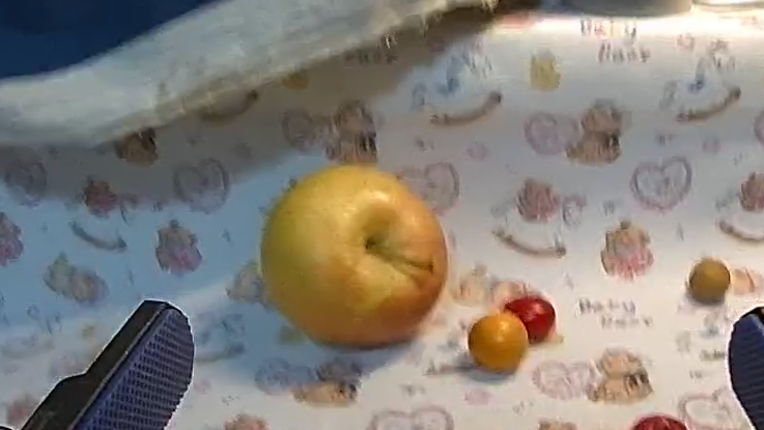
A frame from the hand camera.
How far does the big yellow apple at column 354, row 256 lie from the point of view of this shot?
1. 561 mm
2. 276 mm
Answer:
2. 276 mm
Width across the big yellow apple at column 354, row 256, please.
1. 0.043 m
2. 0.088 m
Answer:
2. 0.088 m
